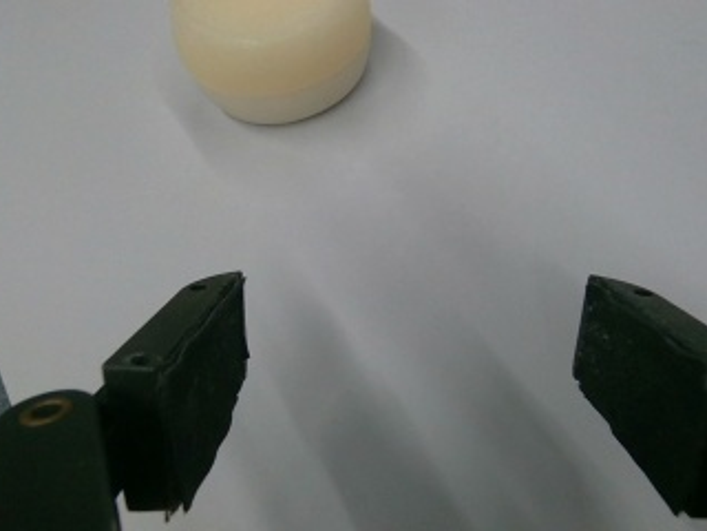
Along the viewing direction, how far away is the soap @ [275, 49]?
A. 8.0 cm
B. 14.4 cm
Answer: B
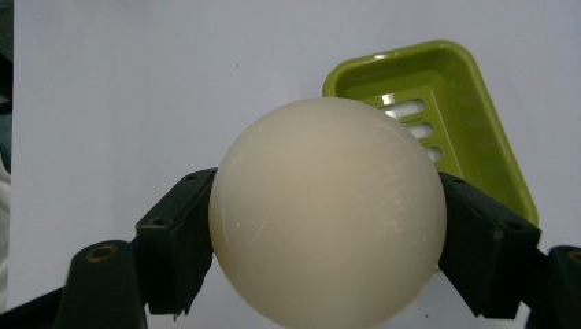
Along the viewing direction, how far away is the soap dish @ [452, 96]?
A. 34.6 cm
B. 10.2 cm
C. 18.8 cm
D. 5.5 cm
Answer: C
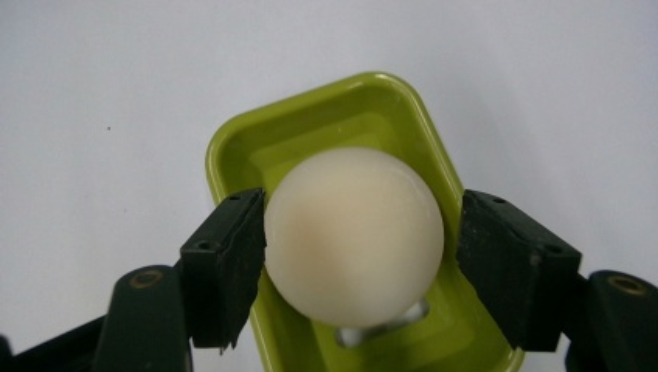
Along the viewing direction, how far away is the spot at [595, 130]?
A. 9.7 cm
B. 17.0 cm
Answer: B
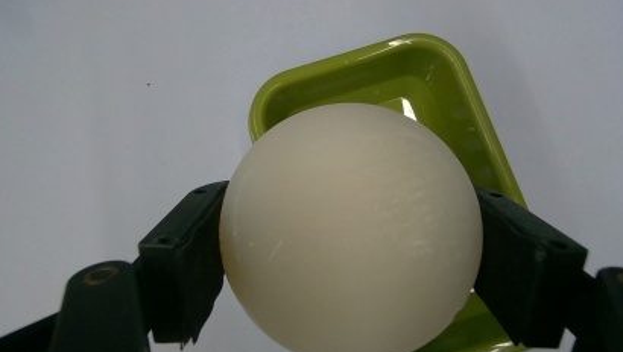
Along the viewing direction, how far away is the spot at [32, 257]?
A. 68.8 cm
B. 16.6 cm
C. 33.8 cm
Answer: B
